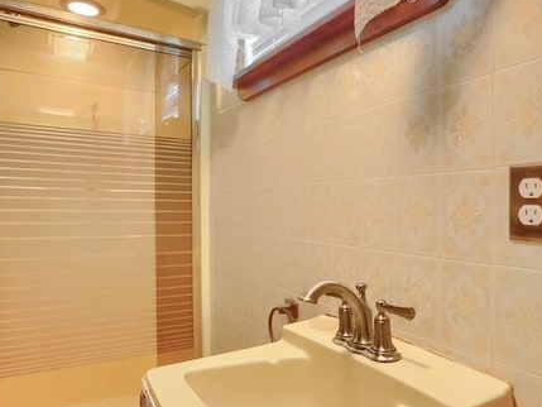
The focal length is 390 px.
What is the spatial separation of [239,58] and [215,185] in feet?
1.83

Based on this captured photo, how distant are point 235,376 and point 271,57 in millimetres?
902

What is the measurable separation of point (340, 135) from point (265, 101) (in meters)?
0.42

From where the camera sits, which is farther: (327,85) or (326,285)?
(327,85)

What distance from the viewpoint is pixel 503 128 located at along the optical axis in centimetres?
62

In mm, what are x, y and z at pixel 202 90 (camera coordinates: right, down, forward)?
(-314, -521, 1833)

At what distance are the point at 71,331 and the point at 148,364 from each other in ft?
1.22

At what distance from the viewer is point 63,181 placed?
5.47 feet

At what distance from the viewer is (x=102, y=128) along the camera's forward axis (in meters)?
1.80

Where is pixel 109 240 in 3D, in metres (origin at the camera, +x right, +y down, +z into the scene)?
(-0.72, 0.17, 1.74)

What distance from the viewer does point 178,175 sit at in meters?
1.83

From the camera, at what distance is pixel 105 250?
1731 millimetres

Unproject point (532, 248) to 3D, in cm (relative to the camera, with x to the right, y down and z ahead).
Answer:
(41, 7, 58)

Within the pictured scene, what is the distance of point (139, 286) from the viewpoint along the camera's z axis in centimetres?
178

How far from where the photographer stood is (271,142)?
4.17 feet

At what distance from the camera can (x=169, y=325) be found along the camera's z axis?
5.87 feet

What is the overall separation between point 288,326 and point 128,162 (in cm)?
119

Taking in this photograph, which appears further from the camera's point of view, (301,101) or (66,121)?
(66,121)

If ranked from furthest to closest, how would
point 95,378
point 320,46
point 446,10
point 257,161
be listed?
point 95,378 → point 257,161 → point 320,46 → point 446,10

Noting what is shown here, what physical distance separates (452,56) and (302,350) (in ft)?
2.24

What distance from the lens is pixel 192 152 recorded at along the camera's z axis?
183 cm

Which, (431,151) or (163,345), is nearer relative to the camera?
(431,151)

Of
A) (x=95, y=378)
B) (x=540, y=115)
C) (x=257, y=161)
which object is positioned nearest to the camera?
(x=540, y=115)
